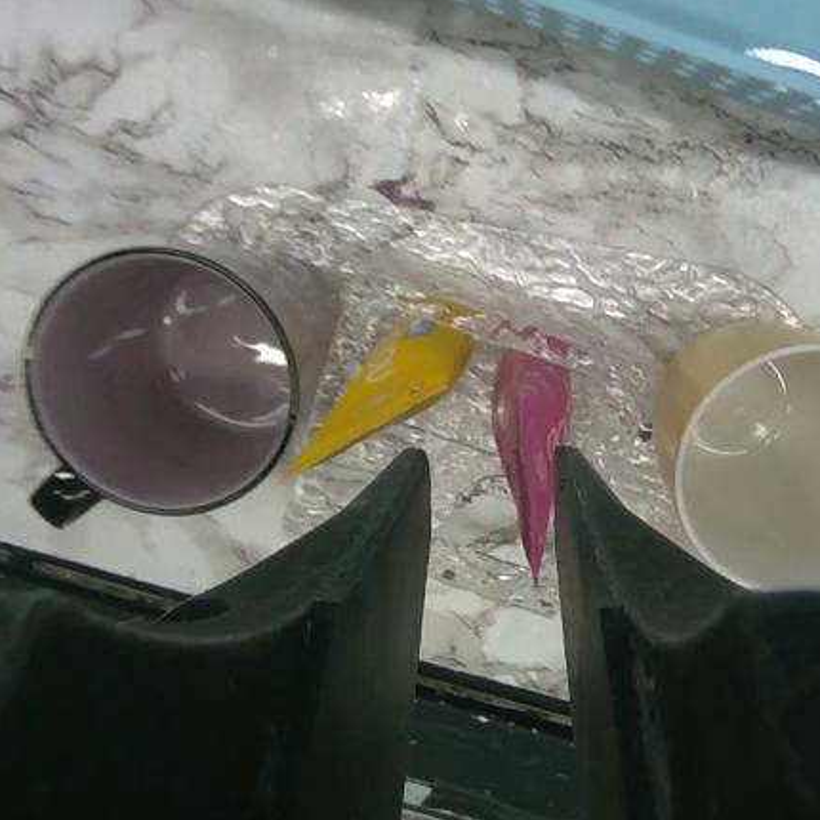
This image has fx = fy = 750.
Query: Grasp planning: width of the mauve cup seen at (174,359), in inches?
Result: The mauve cup seen at (174,359): about 3.7 inches.
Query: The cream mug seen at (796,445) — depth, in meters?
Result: The camera is 0.307 meters from the cream mug seen at (796,445).
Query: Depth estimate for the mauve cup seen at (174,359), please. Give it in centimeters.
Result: It's about 31.6 centimeters away.
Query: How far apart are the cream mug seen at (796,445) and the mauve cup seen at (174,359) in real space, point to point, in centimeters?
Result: They're about 26.3 centimeters apart.
